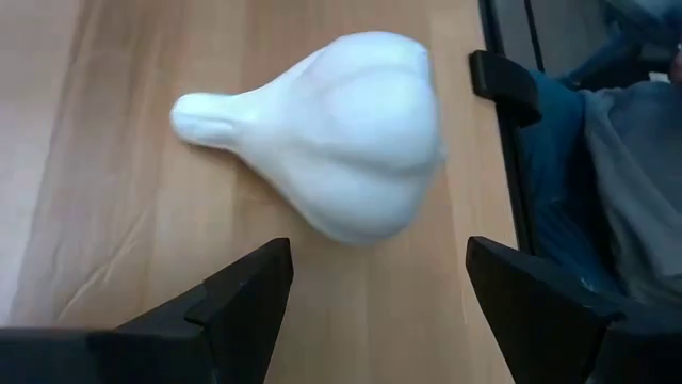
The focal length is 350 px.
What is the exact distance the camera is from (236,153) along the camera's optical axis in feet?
0.318

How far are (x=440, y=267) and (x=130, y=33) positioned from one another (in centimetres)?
12.7

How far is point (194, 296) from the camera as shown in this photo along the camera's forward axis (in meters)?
0.066

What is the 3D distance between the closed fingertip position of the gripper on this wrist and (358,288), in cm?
1.3

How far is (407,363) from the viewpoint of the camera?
0.385ft

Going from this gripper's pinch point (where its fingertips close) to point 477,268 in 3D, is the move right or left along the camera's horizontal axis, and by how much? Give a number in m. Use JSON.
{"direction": "right", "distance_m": 0.026}

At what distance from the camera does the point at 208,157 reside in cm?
9.8

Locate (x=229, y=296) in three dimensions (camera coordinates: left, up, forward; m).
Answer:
(0.022, -0.019, 0.066)

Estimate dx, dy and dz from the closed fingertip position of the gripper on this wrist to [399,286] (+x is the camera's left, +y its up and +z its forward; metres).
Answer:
(-0.009, -0.013, 0.012)

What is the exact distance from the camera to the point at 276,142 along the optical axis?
0.086m

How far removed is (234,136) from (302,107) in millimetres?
23

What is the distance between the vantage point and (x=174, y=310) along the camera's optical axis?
6.0cm

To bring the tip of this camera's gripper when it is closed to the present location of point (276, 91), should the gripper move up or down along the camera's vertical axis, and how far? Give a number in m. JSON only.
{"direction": "up", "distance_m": 0.046}

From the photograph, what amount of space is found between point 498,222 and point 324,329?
0.314 feet

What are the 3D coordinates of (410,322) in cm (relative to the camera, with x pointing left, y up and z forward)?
(-2.4, -4.5, 12.1)

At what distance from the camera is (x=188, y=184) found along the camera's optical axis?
0.094 meters

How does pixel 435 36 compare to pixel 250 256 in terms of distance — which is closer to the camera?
pixel 250 256

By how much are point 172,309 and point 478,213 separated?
127mm

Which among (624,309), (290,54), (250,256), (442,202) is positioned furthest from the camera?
(442,202)

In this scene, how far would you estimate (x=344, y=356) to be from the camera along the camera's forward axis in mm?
106

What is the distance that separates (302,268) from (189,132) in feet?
0.165

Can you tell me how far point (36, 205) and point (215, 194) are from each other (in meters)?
0.039

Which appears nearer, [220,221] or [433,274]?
[220,221]

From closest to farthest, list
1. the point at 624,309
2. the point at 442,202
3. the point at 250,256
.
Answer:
the point at 624,309
the point at 250,256
the point at 442,202

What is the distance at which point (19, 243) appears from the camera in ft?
0.244

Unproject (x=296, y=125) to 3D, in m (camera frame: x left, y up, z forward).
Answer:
(0.011, 0.017, 0.082)

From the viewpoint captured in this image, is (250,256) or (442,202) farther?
(442,202)
